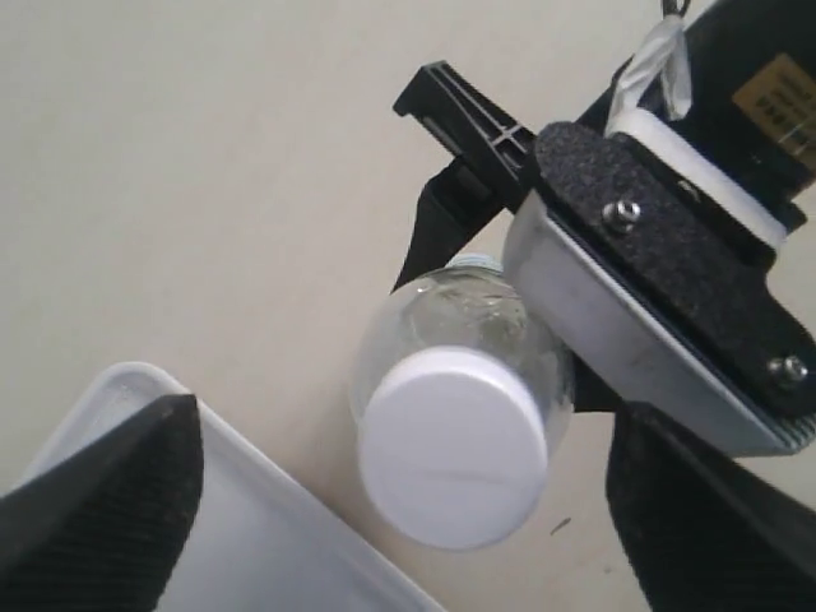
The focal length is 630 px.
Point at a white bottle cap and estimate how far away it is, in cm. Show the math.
Pixel: (451, 427)
Edges: (358, 448), (546, 448)
Apparent size = 546 - 358 = 188 px
Physical size: about 3.8 cm
Distance from the camera = focal length * physical size / apparent size = 630 * 3.8 / 188 = 12.7 cm
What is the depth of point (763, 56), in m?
0.151
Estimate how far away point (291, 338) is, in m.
0.373
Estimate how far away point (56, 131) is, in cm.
40.1
